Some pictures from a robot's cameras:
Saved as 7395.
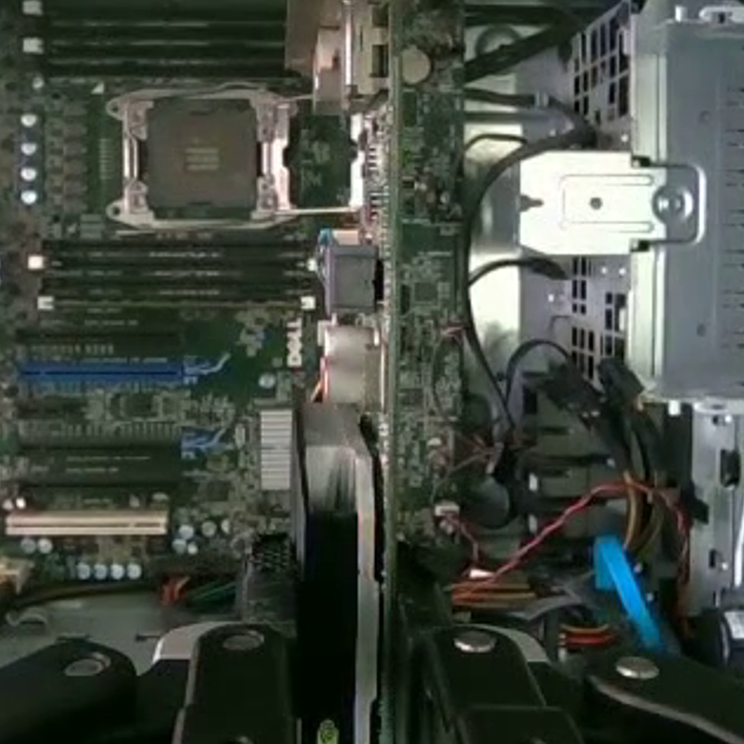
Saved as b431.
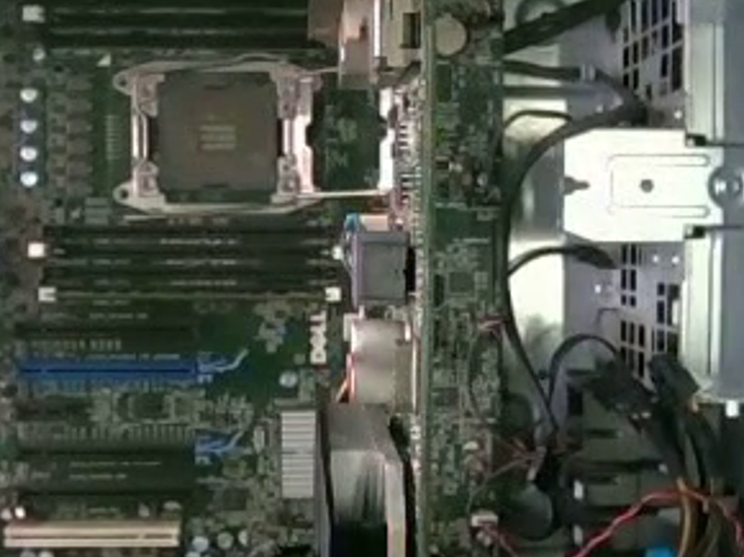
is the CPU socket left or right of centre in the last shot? left
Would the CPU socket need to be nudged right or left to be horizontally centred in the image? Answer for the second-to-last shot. right
